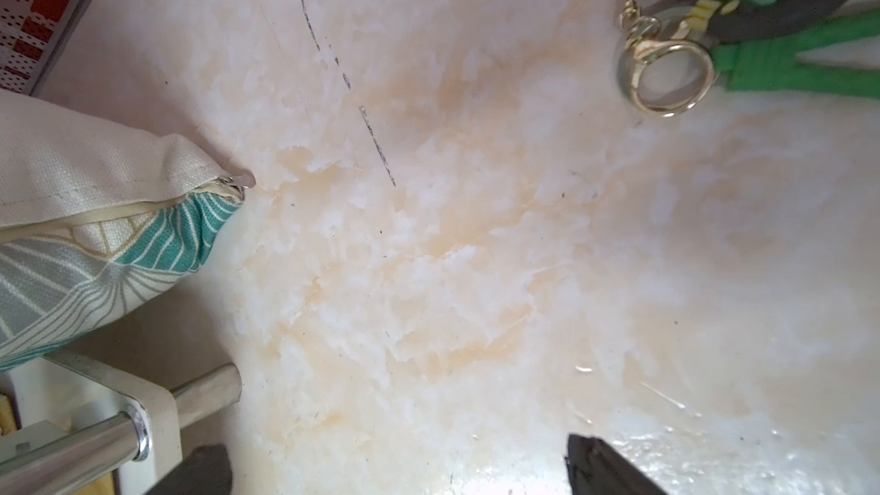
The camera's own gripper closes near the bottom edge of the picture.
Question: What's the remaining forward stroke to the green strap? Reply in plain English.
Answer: 2.5 inches along the approach axis.

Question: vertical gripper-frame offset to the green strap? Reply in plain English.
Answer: 3.4 inches up relative to the gripper axis.

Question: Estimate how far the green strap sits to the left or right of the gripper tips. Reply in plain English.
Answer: My estimate is 4.3 inches right.

